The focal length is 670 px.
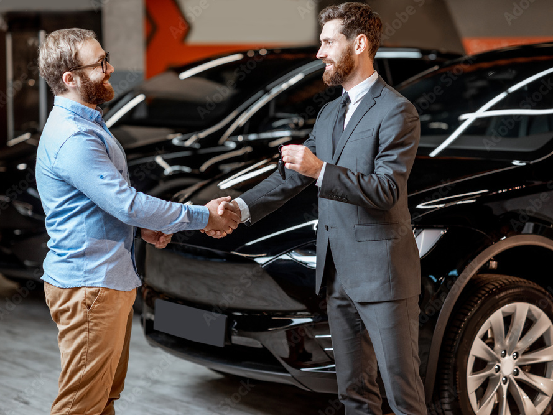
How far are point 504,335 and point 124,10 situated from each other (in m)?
6.57

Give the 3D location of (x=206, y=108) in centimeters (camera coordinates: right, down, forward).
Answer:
(-49, -69, 468)

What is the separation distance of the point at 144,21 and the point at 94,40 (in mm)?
6531

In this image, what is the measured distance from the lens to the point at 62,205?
76.8 inches

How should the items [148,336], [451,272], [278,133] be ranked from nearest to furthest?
1. [451,272]
2. [148,336]
3. [278,133]

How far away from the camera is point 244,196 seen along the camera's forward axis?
91.2 inches

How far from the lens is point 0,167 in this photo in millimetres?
4185

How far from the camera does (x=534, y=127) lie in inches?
117

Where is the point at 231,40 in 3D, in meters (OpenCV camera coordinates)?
(-0.59, -2.15, 8.63)

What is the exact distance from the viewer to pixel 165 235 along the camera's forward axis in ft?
7.48

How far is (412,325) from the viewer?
205 cm

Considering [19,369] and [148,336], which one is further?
[19,369]

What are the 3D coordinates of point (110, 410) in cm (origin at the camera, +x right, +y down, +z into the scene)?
(-56, 68, 223)

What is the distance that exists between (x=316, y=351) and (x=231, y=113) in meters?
2.45

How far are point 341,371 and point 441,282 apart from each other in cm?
47

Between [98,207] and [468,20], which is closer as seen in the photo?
[98,207]

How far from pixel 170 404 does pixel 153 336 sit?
395 millimetres

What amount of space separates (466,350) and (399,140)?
90cm

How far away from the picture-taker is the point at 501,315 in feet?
8.03

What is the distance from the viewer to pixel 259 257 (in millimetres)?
2458

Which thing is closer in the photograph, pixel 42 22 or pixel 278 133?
pixel 278 133

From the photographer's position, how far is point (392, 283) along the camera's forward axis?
1986mm

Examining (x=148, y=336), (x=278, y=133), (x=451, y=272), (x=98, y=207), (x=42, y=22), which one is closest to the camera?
(x=98, y=207)
